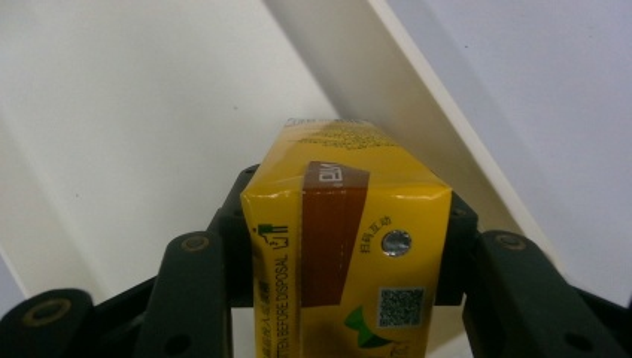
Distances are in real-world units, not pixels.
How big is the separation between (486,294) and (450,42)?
0.154 meters

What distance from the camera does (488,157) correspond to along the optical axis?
0.324 feet

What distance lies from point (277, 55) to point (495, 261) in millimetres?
158

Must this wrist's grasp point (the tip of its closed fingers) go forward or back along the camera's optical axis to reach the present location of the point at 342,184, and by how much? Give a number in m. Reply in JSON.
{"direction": "back", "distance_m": 0.044}

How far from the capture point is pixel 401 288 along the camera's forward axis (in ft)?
0.237

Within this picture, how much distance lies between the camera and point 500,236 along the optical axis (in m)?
0.075

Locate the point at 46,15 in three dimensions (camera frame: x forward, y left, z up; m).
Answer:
(0.196, 0.163, 0.099)

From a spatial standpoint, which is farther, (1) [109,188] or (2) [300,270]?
(1) [109,188]

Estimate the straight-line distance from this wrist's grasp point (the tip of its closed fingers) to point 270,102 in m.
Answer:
0.094

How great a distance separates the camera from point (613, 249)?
0.168 m

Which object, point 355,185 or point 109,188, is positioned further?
point 109,188

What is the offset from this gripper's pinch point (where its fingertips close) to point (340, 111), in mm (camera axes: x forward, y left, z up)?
(66, -5, 44)

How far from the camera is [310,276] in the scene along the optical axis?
2.81 inches

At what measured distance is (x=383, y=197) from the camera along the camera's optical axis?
0.067 metres

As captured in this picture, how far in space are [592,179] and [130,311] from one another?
214 millimetres

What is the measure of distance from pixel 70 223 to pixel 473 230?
216mm

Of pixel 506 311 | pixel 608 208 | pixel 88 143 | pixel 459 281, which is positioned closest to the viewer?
pixel 506 311

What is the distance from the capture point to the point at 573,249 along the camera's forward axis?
0.170 m

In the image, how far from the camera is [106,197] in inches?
7.48

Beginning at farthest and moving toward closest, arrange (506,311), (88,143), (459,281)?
(88,143)
(459,281)
(506,311)

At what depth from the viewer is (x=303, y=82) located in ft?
0.599

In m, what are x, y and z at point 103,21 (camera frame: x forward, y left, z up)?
(0.193, 0.127, 0.094)

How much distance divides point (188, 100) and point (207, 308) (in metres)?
0.159

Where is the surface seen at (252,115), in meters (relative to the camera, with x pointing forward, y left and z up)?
(0.185, 0.036, 0.036)

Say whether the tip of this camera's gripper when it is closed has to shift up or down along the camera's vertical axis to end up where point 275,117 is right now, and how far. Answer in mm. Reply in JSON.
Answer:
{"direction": "up", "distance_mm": 41}

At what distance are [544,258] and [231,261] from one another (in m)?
0.069

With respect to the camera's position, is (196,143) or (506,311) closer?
(506,311)
